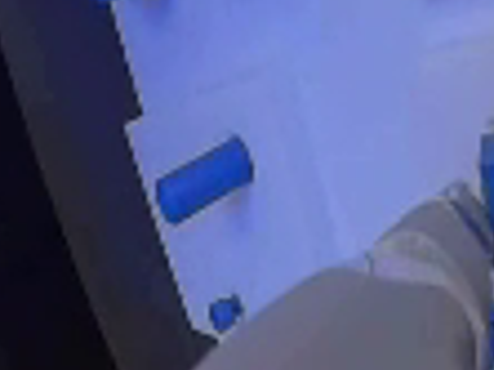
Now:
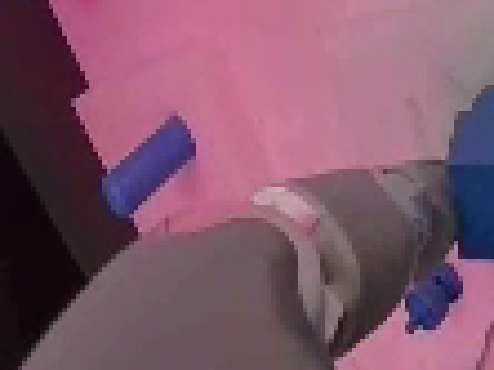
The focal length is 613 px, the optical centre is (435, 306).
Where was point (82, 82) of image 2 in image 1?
[136, 106]
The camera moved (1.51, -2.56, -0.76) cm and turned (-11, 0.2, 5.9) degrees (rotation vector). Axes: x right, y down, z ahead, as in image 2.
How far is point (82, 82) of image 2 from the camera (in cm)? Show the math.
Same point in image 1: (136, 106)
Lens distortion: too large to triangulate
Estimated depth ~ 27.0 cm
